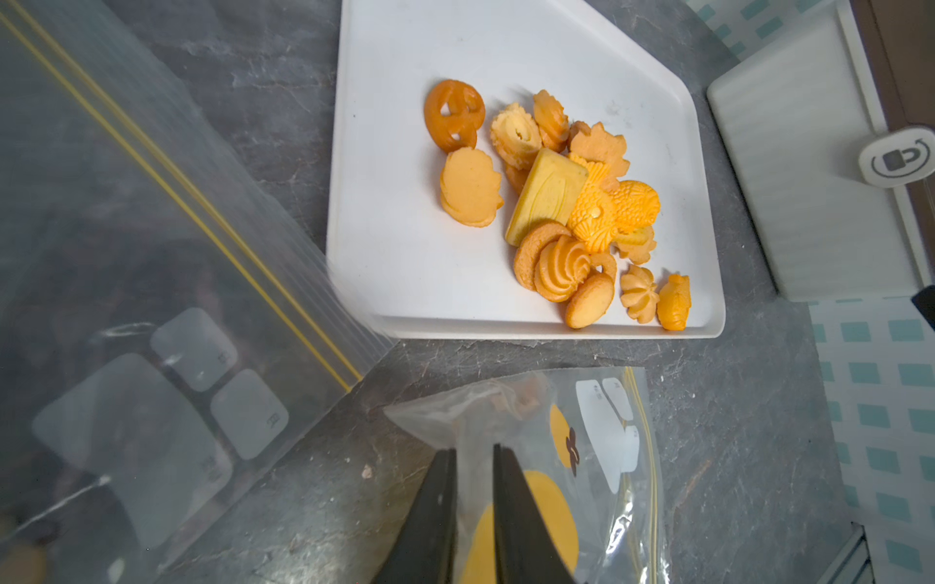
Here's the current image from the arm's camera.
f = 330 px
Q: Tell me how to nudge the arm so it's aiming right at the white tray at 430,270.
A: Left 2.2cm and up 1.5cm.
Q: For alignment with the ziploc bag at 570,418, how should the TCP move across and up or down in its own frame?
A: Right 6.3cm and down 7.8cm.
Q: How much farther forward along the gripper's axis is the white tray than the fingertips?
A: 9.5cm.
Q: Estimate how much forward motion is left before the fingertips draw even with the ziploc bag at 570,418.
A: 8.7cm.
